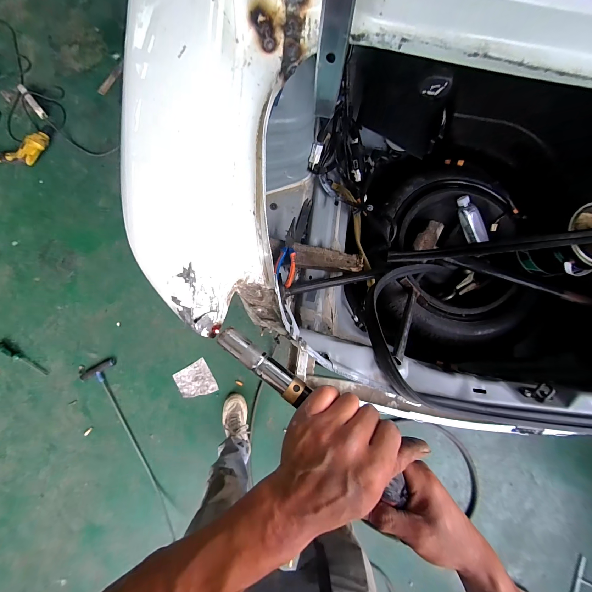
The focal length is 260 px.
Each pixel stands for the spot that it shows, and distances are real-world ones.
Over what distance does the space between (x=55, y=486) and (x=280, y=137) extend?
64.41 inches

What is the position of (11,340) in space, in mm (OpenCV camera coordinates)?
(-1291, 202, 1188)

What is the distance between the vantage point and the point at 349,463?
199mm

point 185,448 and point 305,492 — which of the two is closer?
point 305,492

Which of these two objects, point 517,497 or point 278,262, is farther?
point 517,497

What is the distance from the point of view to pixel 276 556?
0.671ft

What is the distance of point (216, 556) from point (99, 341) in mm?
1303

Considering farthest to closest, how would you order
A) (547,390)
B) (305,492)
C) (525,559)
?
1. (525,559)
2. (547,390)
3. (305,492)

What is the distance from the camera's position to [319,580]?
0.48 meters

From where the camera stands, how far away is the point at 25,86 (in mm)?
1346

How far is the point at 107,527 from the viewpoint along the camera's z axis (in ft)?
3.68

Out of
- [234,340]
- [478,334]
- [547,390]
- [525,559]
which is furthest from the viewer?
[525,559]

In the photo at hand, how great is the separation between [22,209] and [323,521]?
181.8cm

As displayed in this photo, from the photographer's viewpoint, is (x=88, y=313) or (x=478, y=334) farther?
(x=88, y=313)

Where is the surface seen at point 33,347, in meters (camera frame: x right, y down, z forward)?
(-1.197, 0.237, 1.197)

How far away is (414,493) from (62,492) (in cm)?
155.9

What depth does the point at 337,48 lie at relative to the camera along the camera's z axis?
7.26 inches

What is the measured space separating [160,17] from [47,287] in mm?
1457

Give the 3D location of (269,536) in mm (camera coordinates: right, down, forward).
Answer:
(-21, 190, 207)

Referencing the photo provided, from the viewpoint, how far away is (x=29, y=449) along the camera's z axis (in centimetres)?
113.5

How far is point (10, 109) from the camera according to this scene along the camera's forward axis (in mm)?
1332

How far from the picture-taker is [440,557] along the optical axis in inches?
10.05

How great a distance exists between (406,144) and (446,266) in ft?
1.39
